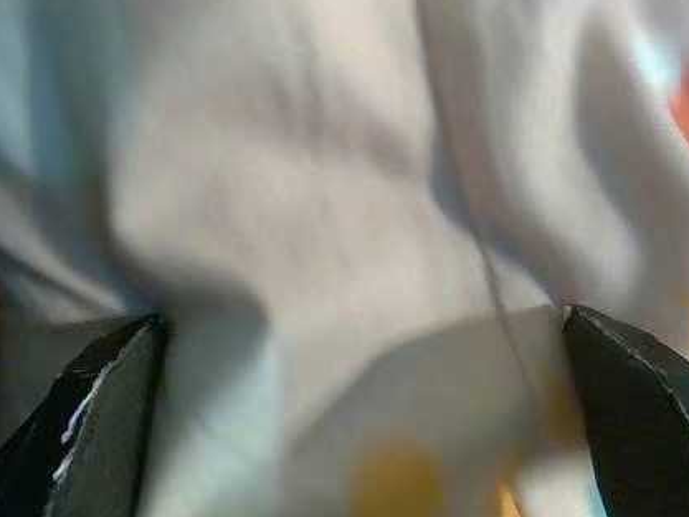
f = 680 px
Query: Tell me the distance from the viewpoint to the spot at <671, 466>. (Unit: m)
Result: Maybe 0.083 meters.
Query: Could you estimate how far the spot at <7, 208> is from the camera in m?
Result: Roughly 0.090 meters.
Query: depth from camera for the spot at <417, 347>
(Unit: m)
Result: Looks like 0.106 meters.
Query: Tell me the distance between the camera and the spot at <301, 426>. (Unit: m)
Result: Looks like 0.099 meters.
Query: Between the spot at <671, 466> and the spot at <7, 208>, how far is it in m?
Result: Estimated: 0.092 meters.
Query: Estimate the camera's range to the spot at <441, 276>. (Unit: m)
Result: Approximately 0.106 meters.
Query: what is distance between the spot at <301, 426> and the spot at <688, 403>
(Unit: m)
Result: approx 0.051 meters
